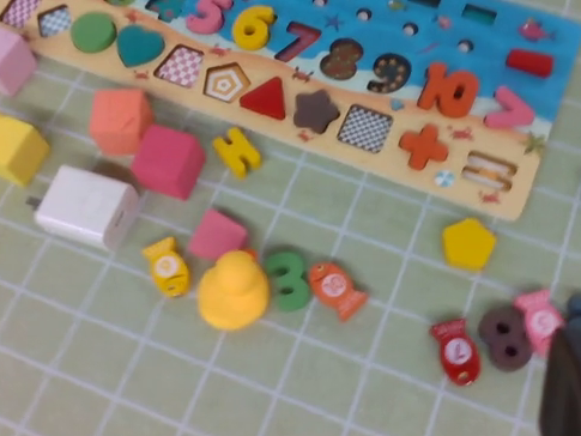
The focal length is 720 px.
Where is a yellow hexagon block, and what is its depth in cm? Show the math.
Position in the image: (467, 240)
Edge pixels: (442, 232), (490, 254)
Size in pixels = √((490 - 442)² + (254 - 232)²) = 53 px
True size ≈ 3.5 cm
Distance = focal length × true size / size in pixels = 720 × 3.5 / 53 = 47.5 cm
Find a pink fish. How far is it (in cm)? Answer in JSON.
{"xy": [532, 30], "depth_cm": 59.4}
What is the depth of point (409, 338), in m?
0.49
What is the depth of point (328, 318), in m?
0.50
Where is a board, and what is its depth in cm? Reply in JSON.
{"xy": [425, 83], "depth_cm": 57.4}
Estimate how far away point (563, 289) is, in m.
0.51
